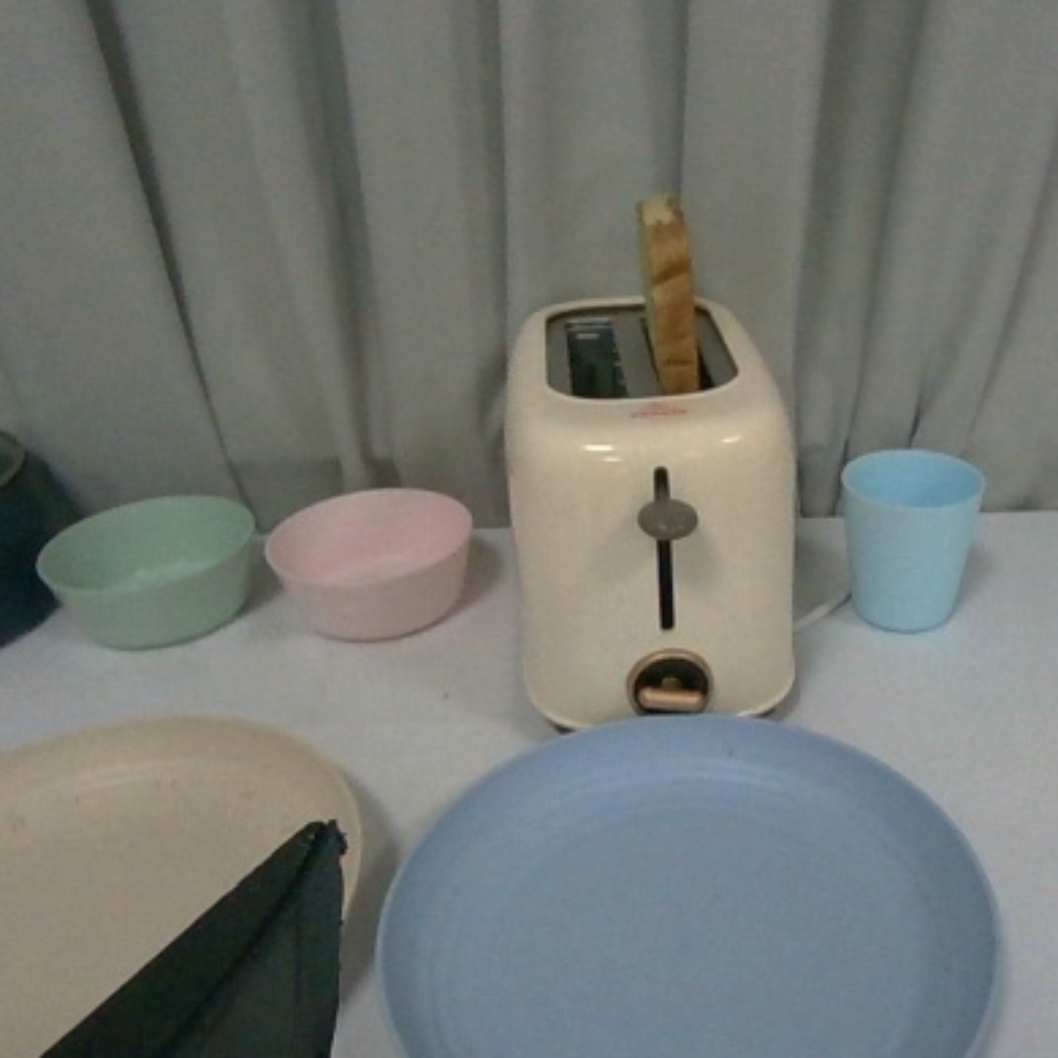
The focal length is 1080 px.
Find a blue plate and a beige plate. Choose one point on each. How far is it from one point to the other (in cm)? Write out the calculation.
Blue plate: pixel (684, 953), depth: about 40.7 cm
Beige plate: pixel (31, 929), depth: about 42.7 cm
Gap across the image: about 26.0 cm
Depth gap = 42.7 - 40.7 = 2.0 cm
Straight-line distance = sqrt(gap across the image^2 + depth gap^2) = sqrt(26.0^2 + 2.0^2) = 26.1 cm
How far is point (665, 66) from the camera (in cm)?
56.3
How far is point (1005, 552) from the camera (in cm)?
68.1
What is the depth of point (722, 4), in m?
0.531
